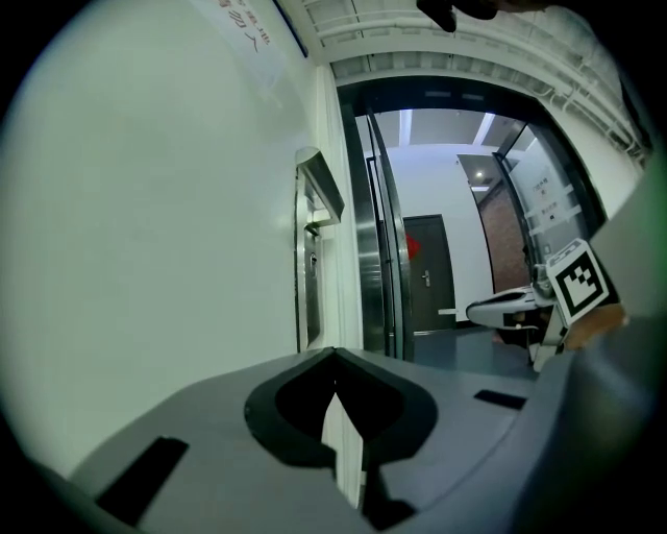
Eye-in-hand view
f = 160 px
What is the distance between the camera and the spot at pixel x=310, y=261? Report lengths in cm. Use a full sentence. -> Along the camera's viewing axis, the spot at pixel x=310, y=261 is 22.8 centimetres out.
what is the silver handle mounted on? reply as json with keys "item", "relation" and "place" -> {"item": "silver handle", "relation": "on", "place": "white door"}
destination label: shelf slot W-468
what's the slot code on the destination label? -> W-468
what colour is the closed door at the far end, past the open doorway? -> dark grey
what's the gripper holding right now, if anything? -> nothing
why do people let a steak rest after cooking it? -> resting lets the juices settle back into the meat so it stays moist when you cut it.
